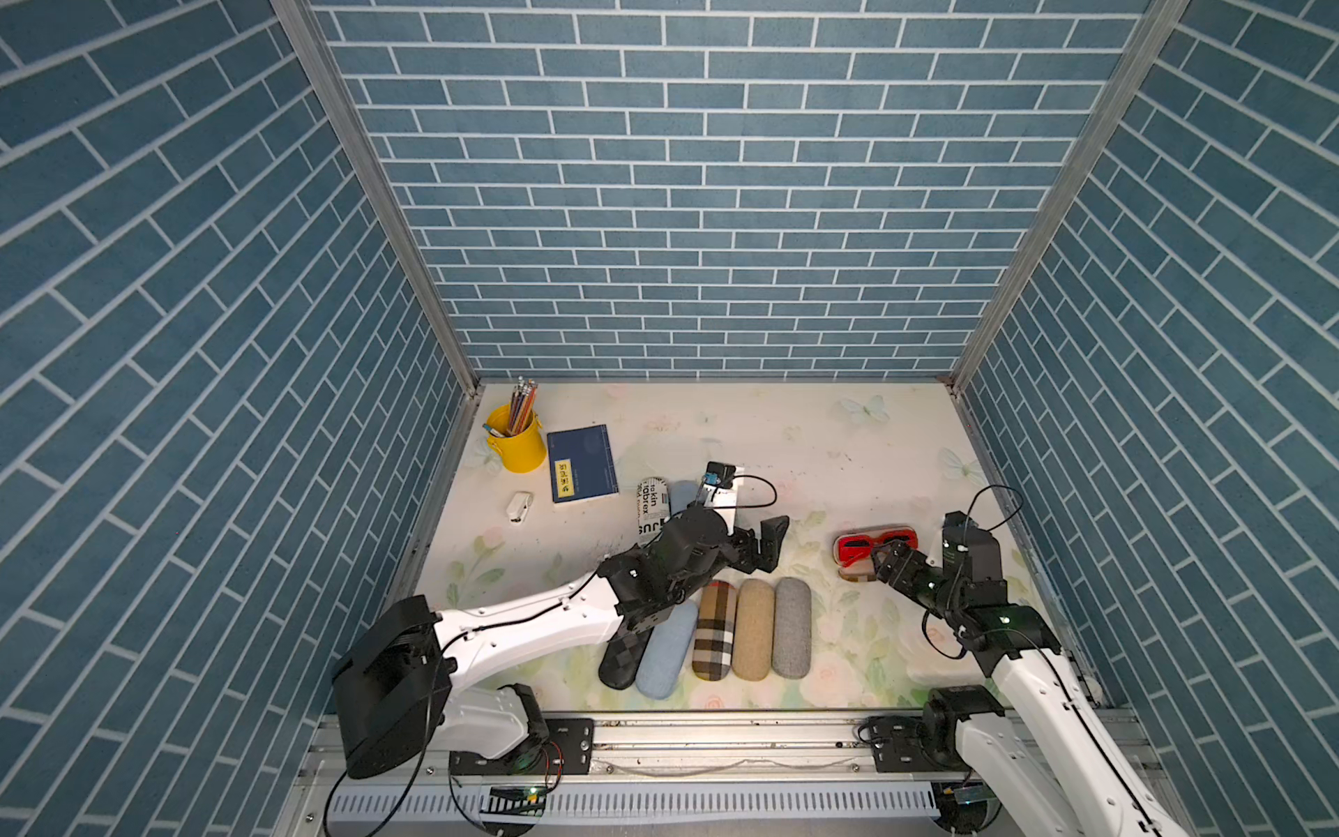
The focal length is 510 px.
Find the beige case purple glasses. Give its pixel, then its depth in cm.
(754, 637), 82.0 cm
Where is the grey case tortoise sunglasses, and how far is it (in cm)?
(792, 596), 86.8 cm
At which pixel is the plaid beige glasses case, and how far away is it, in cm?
(715, 633), 82.5 cm
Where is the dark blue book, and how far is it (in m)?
(583, 463), 1.075 m
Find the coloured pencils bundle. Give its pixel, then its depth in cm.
(522, 399), 98.1 cm
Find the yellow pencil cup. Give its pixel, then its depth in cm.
(522, 450), 100.4 cm
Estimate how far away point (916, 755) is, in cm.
74.1
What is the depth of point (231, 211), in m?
0.617
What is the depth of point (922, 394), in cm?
122.7
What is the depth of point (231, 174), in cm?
61.5
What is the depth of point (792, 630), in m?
0.828
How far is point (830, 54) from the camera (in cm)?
75.4
